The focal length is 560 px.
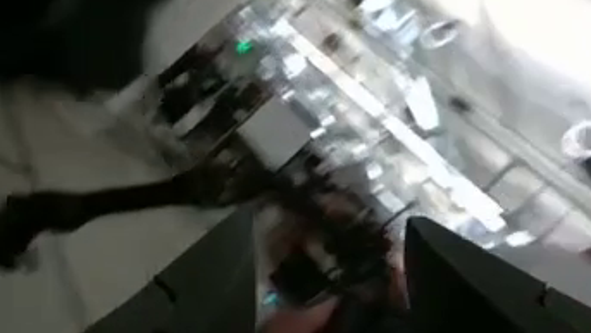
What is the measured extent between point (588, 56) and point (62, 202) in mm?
3559

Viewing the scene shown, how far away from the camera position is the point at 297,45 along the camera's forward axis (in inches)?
210.85

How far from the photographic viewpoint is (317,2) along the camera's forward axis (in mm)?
5343

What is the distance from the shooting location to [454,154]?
16.760 feet

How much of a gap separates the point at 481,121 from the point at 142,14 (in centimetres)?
509.9

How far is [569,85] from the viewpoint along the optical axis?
155.21 inches

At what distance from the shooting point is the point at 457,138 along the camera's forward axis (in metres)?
5.111

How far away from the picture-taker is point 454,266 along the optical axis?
0.083 meters

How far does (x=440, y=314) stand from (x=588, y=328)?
26mm

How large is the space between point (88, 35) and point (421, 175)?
501.7 centimetres

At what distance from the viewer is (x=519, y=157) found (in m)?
4.915

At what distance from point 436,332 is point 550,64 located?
14.074 feet

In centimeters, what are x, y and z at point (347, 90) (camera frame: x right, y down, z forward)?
(48.7, -72.1, 527.8)

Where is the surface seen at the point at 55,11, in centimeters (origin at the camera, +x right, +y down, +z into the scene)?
(-9.9, -6.4, 22.5)

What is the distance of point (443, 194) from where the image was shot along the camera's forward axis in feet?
16.598

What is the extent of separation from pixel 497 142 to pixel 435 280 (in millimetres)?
5235

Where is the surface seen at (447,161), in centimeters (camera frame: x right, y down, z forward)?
(137.3, -5.1, 508.4)

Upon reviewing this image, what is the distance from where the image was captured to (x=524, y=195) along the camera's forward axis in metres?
4.883
